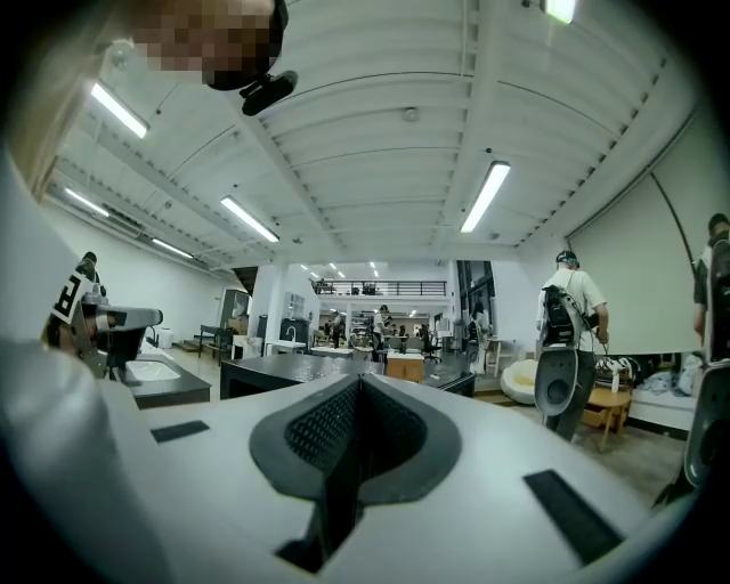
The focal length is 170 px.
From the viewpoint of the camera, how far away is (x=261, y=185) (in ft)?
6.33

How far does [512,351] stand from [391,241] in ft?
11.12

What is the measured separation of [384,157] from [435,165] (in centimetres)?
56.6

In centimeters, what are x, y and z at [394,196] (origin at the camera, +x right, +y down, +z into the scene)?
(38.9, -127.3, 216.2)

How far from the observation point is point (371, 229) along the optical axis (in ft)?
9.47

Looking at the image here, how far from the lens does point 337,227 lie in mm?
2969

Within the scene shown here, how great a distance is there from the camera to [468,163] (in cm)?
140.4

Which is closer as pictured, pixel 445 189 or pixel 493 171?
pixel 493 171

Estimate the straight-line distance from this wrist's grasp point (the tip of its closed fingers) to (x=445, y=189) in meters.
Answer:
2.47

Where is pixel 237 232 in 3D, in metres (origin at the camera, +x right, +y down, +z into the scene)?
(-2.659, -1.209, 3.009)

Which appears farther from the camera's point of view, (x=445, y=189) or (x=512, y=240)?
(x=512, y=240)

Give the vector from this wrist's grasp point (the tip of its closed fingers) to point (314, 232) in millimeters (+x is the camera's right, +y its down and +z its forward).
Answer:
(-968, -1158, 3008)

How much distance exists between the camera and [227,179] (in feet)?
5.69

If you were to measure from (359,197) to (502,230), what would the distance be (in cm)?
249.7

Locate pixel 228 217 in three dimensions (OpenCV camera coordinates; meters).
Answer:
(-2.527, -1.347, 2.549)

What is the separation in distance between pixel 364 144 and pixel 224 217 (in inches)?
112.46

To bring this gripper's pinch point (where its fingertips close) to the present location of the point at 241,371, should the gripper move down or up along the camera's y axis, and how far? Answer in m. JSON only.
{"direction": "down", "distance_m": 0.133}

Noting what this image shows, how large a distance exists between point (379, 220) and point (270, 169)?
1.76 meters

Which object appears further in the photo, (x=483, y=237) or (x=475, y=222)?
(x=483, y=237)

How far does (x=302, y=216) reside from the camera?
264.7cm

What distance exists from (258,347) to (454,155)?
4687 millimetres

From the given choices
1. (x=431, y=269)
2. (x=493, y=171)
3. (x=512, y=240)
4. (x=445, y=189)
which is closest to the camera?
(x=493, y=171)

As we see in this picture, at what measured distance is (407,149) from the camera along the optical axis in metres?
1.45

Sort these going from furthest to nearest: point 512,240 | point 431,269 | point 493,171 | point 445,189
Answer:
point 431,269 > point 512,240 > point 445,189 > point 493,171

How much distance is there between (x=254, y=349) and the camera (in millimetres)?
3270

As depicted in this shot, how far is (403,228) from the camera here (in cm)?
287.7

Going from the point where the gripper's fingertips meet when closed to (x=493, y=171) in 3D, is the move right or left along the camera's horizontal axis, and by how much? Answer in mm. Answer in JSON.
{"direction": "right", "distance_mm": 1153}
